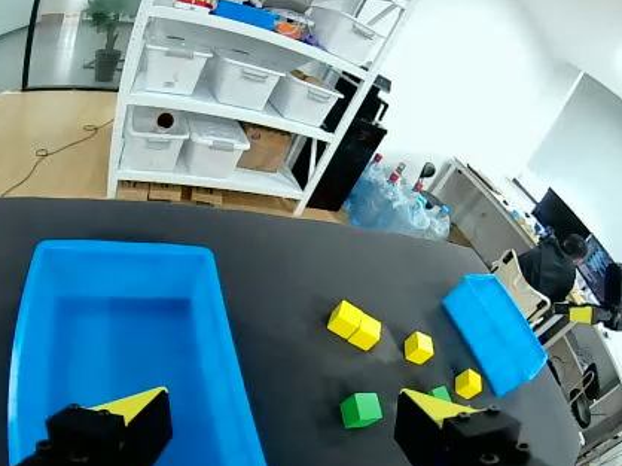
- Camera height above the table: 10.7 inches
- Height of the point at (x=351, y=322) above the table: 1.1 inches
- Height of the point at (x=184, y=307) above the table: 0.0 inches
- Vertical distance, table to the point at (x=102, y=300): 0.0 inches
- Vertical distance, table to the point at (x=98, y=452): 7.4 inches
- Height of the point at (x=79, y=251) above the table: 2.6 inches
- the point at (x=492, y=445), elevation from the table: 9.0 inches
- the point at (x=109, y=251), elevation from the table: 2.7 inches
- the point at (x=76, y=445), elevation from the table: 7.4 inches
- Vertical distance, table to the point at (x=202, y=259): 2.6 inches
